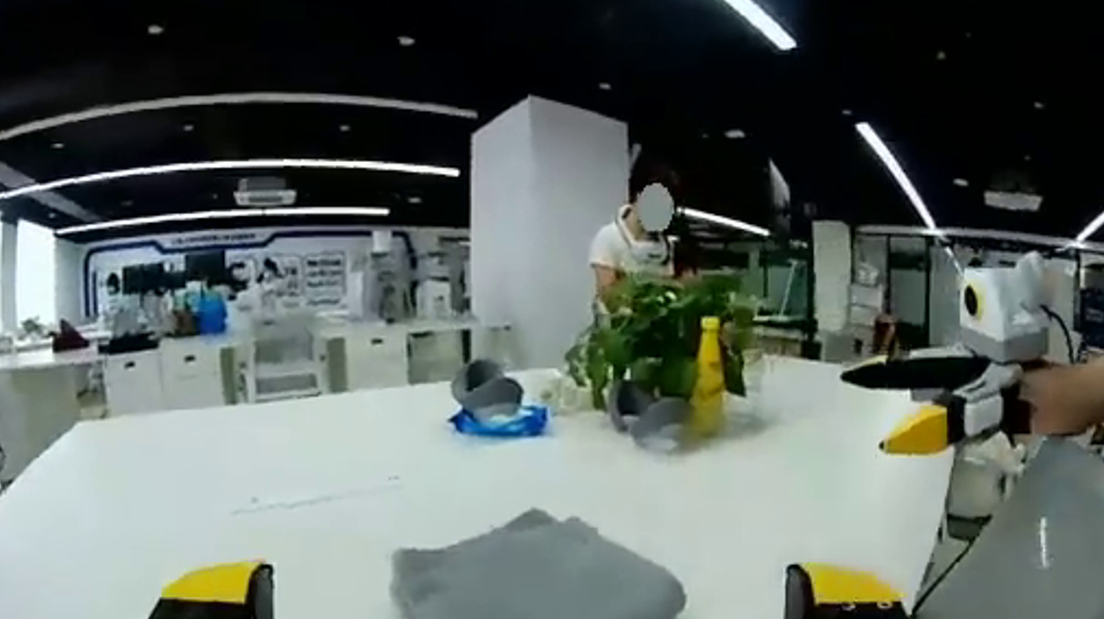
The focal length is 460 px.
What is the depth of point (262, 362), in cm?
246.1
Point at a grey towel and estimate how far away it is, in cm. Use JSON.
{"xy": [535, 609], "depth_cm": 30.2}
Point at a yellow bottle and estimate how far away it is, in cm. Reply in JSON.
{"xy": [705, 419], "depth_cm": 77.5}
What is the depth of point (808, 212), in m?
1.934
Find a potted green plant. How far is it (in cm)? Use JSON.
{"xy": [642, 341], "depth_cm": 82.3}
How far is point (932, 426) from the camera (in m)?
0.227
